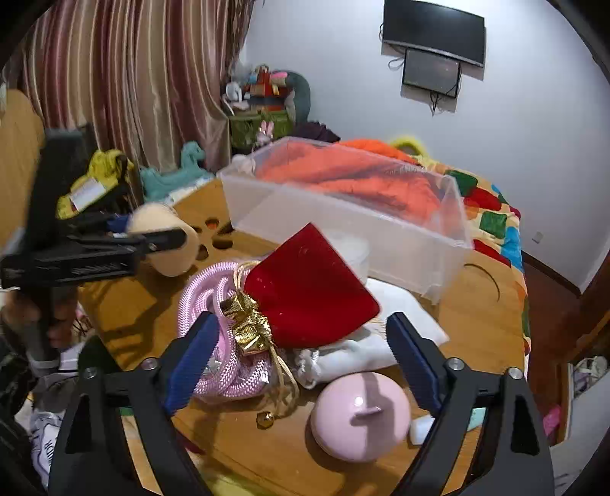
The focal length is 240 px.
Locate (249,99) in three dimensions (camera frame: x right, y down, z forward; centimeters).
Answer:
(-41.7, -127.0, 162.1)

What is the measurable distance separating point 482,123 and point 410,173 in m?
1.586

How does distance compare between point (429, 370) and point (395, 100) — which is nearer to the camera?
point (429, 370)

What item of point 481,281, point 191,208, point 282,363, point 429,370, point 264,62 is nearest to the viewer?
point 429,370

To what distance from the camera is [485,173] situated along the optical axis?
1.267 metres

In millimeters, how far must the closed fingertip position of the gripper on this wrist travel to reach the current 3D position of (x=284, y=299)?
23

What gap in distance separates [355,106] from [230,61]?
1.246 m

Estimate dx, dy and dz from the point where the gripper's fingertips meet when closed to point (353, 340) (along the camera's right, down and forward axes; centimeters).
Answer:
(3.2, 1.8, 0.9)

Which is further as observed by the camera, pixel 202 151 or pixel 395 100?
pixel 202 151

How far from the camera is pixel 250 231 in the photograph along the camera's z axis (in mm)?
272

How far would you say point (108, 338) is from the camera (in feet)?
0.529

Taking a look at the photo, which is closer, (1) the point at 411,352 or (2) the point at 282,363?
(1) the point at 411,352

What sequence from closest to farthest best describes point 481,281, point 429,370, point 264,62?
point 429,370 < point 481,281 < point 264,62

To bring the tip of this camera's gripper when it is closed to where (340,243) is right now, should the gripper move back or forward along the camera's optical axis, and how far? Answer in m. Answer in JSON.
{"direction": "forward", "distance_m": 0.059}

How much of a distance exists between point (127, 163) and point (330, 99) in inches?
61.84

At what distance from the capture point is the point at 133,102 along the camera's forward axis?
108.2cm

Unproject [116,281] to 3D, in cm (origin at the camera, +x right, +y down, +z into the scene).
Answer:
(-21.6, 3.3, 21.3)

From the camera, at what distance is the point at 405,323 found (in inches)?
3.67

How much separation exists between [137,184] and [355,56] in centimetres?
190.0

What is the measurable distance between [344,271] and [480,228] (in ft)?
2.240

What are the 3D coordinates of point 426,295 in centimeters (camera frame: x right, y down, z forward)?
(12.6, 4.2, 20.9)

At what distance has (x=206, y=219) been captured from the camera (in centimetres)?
30.0

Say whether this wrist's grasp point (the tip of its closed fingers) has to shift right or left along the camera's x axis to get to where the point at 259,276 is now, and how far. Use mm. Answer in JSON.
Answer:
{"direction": "left", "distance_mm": 29}

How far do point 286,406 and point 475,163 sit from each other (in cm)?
188.4

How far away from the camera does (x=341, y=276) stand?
0.143m

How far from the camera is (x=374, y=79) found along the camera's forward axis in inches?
52.94

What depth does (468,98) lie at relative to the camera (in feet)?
3.407
